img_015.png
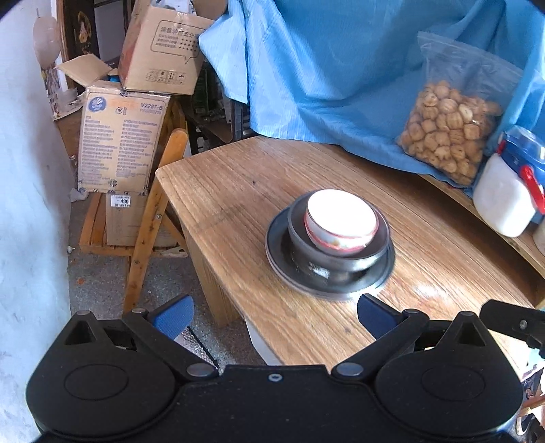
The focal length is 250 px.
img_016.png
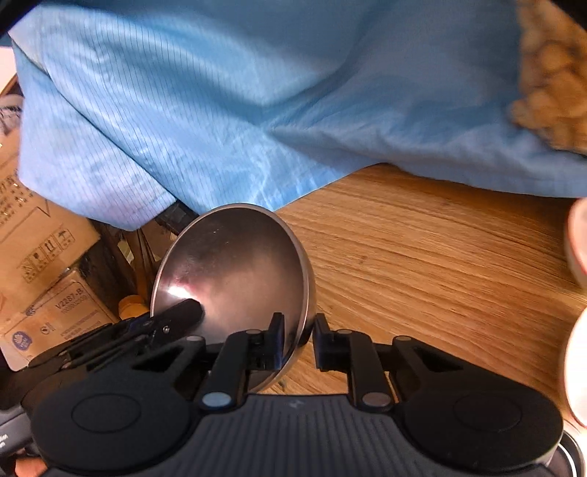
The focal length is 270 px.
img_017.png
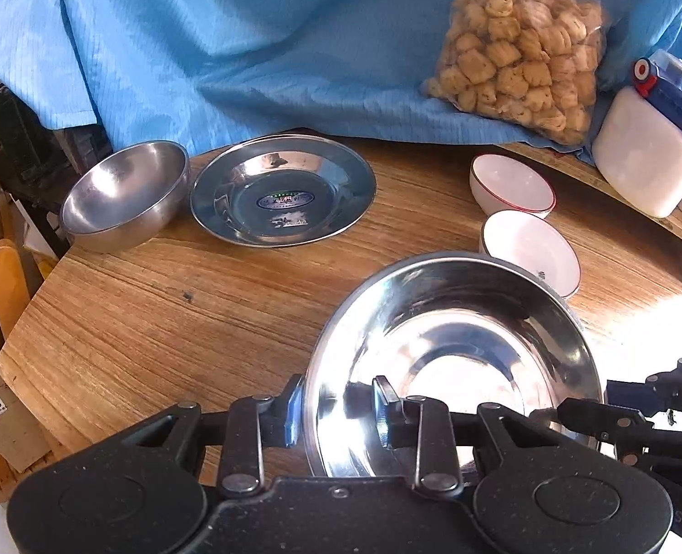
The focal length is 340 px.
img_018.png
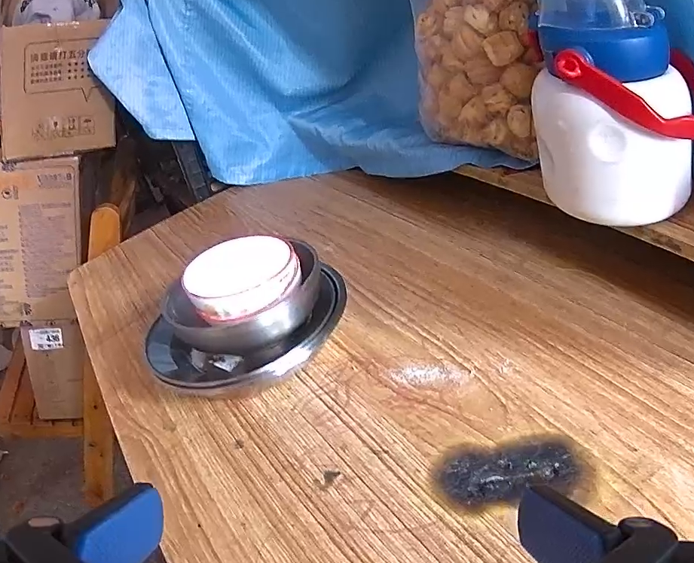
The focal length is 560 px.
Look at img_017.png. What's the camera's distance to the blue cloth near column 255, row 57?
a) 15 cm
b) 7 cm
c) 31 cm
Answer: c
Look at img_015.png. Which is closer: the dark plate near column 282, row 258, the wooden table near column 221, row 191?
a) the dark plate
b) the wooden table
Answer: a
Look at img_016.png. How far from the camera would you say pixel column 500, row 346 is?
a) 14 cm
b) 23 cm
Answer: a
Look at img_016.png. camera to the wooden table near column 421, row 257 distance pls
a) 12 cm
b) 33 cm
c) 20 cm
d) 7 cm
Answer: c
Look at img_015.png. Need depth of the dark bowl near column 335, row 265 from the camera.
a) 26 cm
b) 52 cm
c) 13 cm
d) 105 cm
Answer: a
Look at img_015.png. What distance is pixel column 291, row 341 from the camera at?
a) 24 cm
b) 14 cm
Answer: a
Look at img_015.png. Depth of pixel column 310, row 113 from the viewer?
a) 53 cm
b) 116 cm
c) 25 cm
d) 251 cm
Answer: a
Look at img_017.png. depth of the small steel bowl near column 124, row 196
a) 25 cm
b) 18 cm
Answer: a
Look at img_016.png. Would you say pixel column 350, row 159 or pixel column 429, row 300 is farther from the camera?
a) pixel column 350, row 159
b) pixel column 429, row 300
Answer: a
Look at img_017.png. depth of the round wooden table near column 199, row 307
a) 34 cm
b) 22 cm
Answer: b
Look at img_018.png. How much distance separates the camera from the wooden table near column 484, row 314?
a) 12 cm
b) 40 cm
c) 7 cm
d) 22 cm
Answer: b
